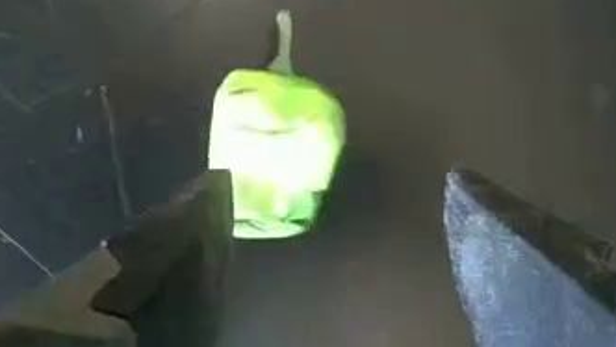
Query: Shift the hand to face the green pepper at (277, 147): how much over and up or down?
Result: Left 13 mm; up 6 mm.
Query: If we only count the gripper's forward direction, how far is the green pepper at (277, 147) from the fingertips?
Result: 9 mm.
